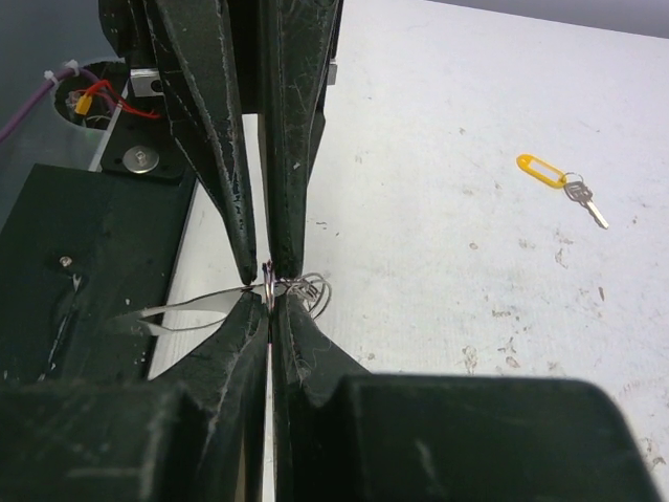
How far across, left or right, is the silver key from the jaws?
Right 0.289 m
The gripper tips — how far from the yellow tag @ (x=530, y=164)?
0.396 m
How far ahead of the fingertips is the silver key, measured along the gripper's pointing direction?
0.233 m
